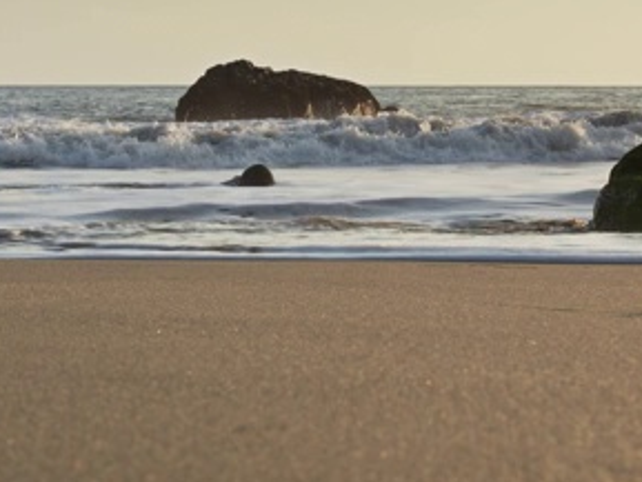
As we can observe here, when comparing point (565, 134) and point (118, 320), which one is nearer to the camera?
point (118, 320)

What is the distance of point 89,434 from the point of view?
1954 mm

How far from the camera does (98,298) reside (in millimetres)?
3720

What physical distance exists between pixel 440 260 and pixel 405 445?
10.9ft

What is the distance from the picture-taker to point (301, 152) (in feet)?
54.1

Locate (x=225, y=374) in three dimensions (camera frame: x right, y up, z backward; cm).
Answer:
(-17, -24, -245)

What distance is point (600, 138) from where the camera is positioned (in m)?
17.6

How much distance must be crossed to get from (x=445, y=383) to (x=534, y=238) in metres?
4.04

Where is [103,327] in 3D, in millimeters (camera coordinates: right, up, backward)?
(-484, -192, -3089)

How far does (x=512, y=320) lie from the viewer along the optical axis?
127 inches

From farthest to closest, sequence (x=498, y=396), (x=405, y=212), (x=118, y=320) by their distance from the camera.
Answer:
(x=405, y=212) → (x=118, y=320) → (x=498, y=396)

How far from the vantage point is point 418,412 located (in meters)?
2.10

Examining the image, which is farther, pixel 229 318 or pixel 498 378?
pixel 229 318

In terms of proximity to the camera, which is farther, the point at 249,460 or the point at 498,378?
the point at 498,378

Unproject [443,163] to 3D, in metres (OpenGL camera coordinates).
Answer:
(1.42, 0.90, -15.89)

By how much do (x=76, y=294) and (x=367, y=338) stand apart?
4.01ft

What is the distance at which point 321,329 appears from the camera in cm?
306

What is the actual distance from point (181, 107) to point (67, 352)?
2655cm

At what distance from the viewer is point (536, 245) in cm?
577

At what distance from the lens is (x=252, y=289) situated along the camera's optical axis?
404cm

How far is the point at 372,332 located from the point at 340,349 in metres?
0.27

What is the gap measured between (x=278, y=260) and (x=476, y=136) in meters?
11.7

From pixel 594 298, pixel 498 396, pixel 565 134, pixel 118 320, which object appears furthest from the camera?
pixel 565 134
